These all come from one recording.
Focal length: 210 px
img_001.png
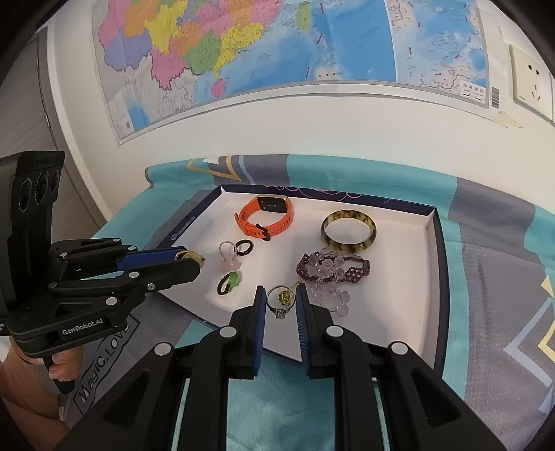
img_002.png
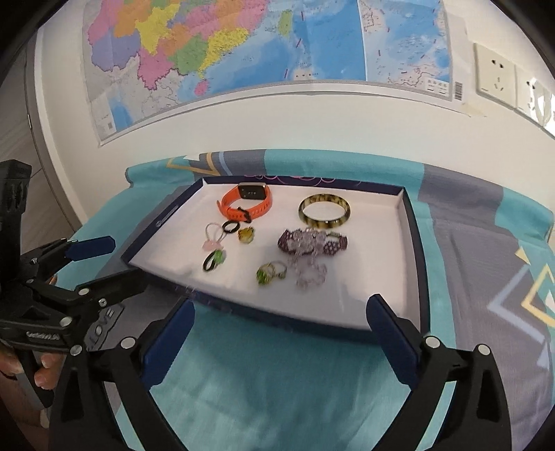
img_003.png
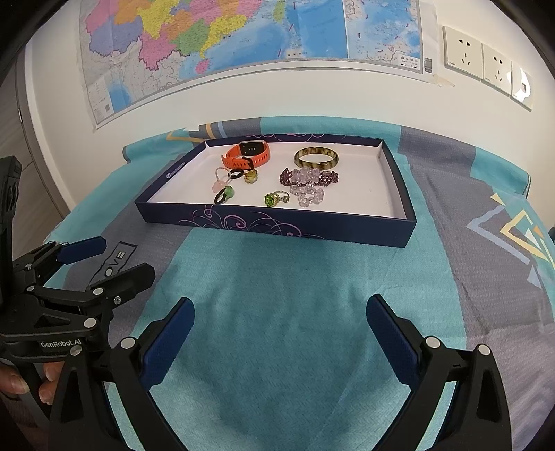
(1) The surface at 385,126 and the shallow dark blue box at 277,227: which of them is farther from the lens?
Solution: the surface at 385,126
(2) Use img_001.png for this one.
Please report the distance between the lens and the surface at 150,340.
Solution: approx. 17.0 cm
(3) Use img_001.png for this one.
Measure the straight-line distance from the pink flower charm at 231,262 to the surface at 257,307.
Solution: approx. 13.5 cm
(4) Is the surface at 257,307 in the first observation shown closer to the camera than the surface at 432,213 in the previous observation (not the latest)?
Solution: yes
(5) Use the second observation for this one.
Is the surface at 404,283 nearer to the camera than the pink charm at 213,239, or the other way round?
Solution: the surface at 404,283
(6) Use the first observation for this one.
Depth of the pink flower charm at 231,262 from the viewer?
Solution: approx. 22.6 cm
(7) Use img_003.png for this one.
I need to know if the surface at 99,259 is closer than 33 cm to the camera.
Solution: yes
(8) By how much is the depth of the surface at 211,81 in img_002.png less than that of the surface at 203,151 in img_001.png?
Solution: 11.3 cm
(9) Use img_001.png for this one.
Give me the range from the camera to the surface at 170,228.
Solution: approx. 30.5 cm
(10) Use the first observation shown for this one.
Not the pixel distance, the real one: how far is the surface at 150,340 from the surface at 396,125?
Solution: approx. 38.2 cm
